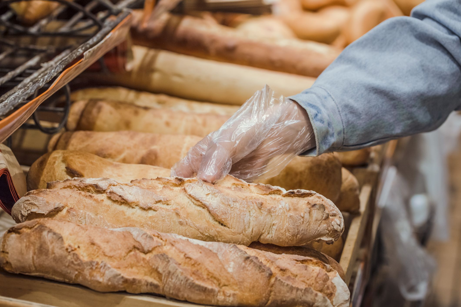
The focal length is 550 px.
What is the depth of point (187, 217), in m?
0.598
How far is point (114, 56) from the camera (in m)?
0.959
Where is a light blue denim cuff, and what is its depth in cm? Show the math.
Position in the image: (322, 119)
Edges: (312, 87), (330, 151)
Span in the image = √((330 - 312)² + (151 - 87)²) = 66 px
True span ≈ 8.9 cm
Depth = focal length × true span / span in the image = 550 × 8.9 / 66 = 74.2 cm
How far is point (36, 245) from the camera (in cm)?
56.0
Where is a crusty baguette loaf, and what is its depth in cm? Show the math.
Position in the image: (191, 210)
Edges: (20, 198), (343, 221)
Span in the image = √((343 - 20)² + (221 - 198)²) = 324 px
True span ≈ 35.1 cm
Depth = focal length × true span / span in the image = 550 × 35.1 / 324 = 59.6 cm
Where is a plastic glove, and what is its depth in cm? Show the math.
Position in the image: (251, 142)
Edges: (172, 175), (306, 115)
Span in the image = √((306 - 172)² + (175 - 115)²) = 147 px
True span ≈ 18.9 cm
Depth = focal length × true span / span in the image = 550 × 18.9 / 147 = 70.7 cm
